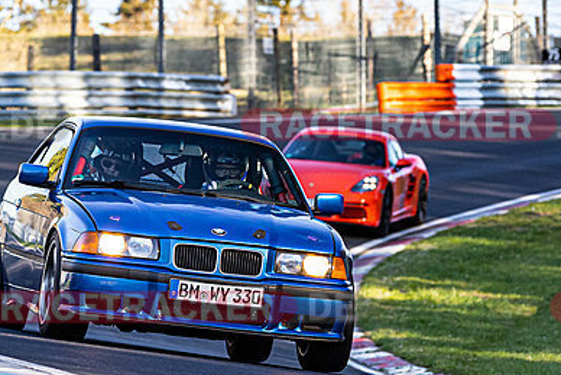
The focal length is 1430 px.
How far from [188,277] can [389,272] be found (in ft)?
27.6

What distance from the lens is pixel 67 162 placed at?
926 cm

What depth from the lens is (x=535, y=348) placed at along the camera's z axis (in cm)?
1330

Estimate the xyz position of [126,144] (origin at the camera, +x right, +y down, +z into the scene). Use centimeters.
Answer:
(-102, -29, 942)

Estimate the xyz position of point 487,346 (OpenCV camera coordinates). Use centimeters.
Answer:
(189, 146, 1333)

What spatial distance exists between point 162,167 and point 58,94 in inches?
724

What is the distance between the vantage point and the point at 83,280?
8228 millimetres

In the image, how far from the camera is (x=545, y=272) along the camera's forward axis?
16674mm

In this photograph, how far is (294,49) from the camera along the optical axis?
38433 millimetres

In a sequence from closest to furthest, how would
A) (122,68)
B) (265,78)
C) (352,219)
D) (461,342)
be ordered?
(461,342)
(352,219)
(265,78)
(122,68)

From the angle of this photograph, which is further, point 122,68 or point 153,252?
point 122,68

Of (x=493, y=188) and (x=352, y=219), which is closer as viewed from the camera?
(x=352, y=219)

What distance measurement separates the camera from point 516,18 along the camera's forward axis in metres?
36.8

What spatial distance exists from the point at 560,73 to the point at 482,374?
23.5 m

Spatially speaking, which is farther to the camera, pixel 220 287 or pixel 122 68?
pixel 122 68

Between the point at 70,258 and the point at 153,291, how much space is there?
0.52 m

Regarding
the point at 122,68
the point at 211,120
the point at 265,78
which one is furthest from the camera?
the point at 122,68

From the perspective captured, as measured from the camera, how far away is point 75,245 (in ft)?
27.1

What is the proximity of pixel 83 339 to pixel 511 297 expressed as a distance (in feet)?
24.6

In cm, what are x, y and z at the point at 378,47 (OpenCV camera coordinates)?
(311, -449, 4610)

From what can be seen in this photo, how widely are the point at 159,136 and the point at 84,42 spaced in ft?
162

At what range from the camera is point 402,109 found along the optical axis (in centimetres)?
3242

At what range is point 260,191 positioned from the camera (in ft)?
31.2
